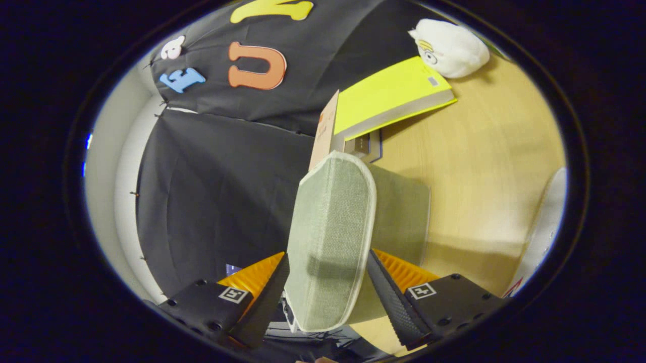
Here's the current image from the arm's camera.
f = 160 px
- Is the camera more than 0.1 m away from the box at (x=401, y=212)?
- Yes
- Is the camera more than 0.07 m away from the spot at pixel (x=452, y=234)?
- Yes
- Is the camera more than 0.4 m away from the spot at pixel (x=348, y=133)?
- No
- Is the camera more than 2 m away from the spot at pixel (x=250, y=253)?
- No
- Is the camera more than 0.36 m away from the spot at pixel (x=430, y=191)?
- No
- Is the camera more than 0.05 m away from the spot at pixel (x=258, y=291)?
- Yes
